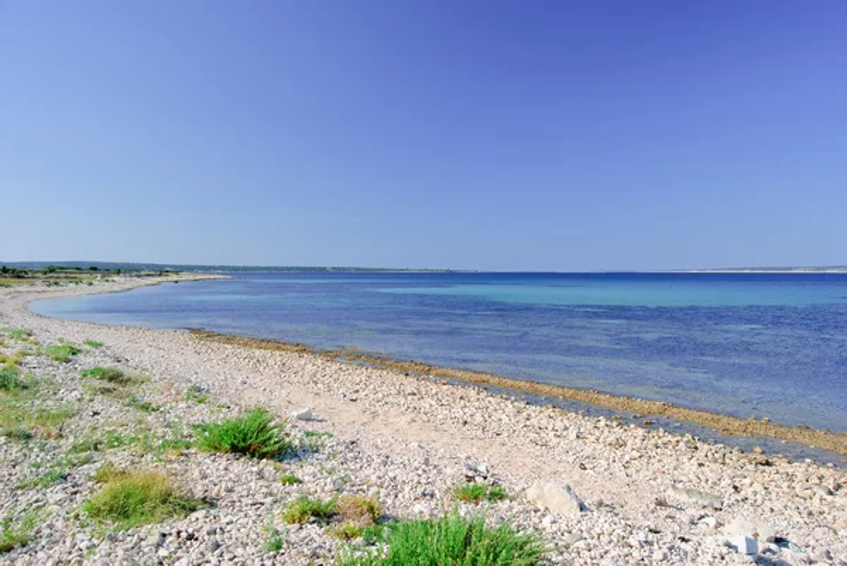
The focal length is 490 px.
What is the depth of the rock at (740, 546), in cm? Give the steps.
Endpoints: (726, 540), (758, 543)
Physical span: about 38.9 cm
Span in the image = sqrt((758 - 726)^2 + (543 - 540)^2) = 32 px
Distance = focal length * physical span / span in the image = 490 * 38.9 / 32 = 595.7 cm
